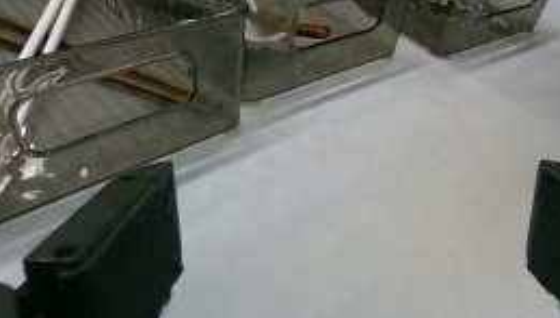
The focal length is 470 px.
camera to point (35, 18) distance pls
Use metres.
Approx. 0.363 m
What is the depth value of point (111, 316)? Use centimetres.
Approx. 7.2 cm
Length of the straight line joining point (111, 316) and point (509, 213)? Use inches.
Approx. 9.4 in
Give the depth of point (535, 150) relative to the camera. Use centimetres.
Approx. 30.2 cm
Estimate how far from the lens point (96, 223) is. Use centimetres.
Approx. 7.6 cm
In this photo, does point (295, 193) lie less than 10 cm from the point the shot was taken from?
No
